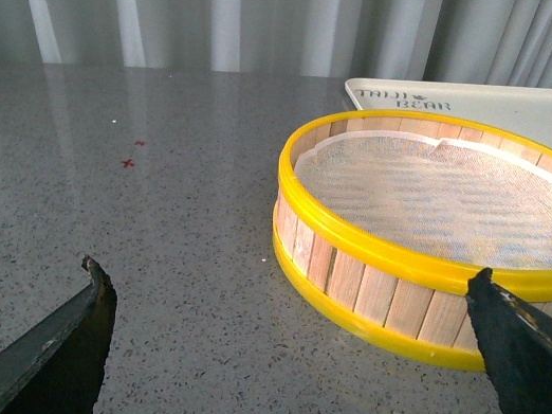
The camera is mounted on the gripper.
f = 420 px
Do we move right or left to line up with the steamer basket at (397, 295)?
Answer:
I'd say right.
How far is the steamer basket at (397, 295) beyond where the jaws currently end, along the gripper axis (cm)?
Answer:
8.6 centimetres ahead.
